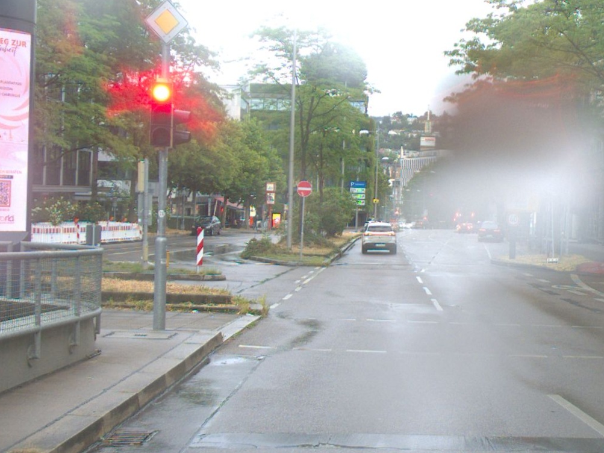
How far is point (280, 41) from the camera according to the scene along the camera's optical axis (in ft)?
157

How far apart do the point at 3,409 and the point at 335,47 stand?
43066mm

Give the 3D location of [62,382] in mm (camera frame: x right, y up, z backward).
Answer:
(-2079, -1298, -8759)

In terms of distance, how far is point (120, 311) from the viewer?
1650cm

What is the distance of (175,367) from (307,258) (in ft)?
99.1

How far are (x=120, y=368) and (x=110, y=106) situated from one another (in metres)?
55.1

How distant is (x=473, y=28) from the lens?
44881 mm

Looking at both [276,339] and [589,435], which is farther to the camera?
[276,339]

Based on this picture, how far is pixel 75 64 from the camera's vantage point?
2032 inches

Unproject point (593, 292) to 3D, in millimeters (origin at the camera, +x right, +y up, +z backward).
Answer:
(7808, -1686, -25467)

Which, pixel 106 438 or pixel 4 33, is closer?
pixel 106 438

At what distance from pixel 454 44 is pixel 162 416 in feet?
125

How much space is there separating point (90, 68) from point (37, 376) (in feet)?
149

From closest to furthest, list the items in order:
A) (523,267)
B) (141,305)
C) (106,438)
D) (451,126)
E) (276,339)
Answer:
(106,438) → (276,339) → (141,305) → (523,267) → (451,126)

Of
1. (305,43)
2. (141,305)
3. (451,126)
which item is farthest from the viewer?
(305,43)

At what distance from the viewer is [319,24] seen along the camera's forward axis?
47168 millimetres

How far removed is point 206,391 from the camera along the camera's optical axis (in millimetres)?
9413

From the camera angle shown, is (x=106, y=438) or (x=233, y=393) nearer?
(x=106, y=438)

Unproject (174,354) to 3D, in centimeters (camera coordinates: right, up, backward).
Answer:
(-137, -132, -1072)

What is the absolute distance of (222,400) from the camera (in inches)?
348

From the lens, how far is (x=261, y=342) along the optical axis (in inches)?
515

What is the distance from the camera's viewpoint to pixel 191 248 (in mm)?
27912

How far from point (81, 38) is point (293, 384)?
153 ft
